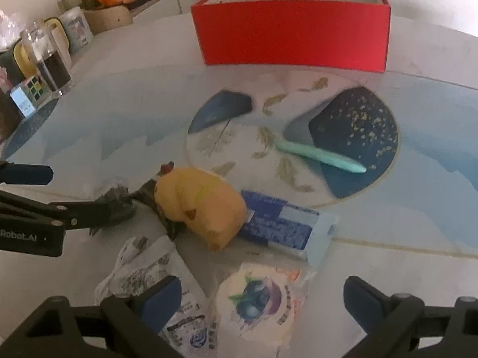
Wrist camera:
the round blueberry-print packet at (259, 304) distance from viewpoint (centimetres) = 17
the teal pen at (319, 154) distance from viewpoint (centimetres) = 28
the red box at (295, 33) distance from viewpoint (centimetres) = 36
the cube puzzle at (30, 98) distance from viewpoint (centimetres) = 47
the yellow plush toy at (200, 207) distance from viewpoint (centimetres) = 20
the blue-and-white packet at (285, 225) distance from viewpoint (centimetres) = 23
